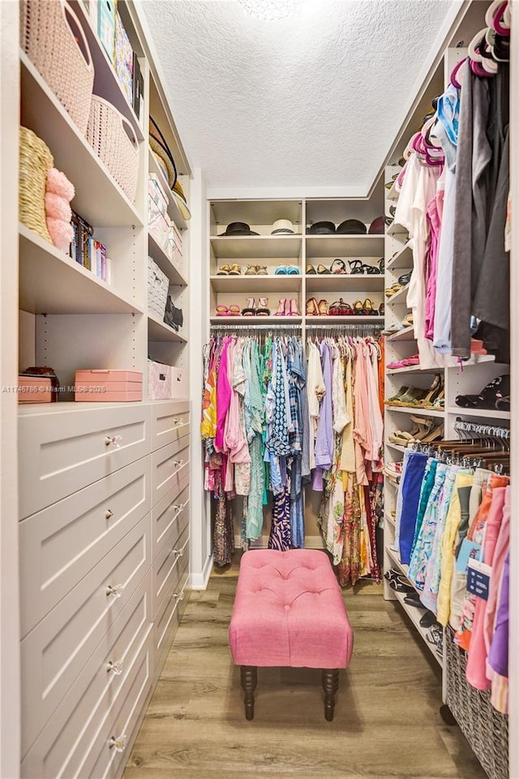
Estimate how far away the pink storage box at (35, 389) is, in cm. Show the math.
Edges: (17, 389), (52, 389)
Physical span ~ 9.8 cm
Span in the image = 52 - 17 = 35 px
Focal length ~ 360 px
Depth = focal length * physical span / span in the image = 360 * 9.8 / 35 = 100.8 cm
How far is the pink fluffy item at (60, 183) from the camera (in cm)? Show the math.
Edges: (46, 178), (75, 192)
Physical span ~ 7.3 cm
Span in the image = sqrt((75 - 46)**2 + (192 - 178)**2) = 32 px
Depth = focal length * physical span / span in the image = 360 * 7.3 / 32 = 82.1 cm
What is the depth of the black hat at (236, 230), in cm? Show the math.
Edges: (218, 235), (258, 235)
Physical span ~ 27.2 cm
Span in the image = 258 - 218 = 40 px
Depth = focal length * physical span / span in the image = 360 * 27.2 / 40 = 244.8 cm
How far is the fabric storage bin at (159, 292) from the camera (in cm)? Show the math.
Edges: (148, 257), (162, 320)
Physical span ~ 29.5 cm
Span in the image = sqrt((162 - 148)**2 + (320 - 257)**2) = 65 px
Depth = focal length * physical span / span in the image = 360 * 29.5 / 65 = 163.4 cm
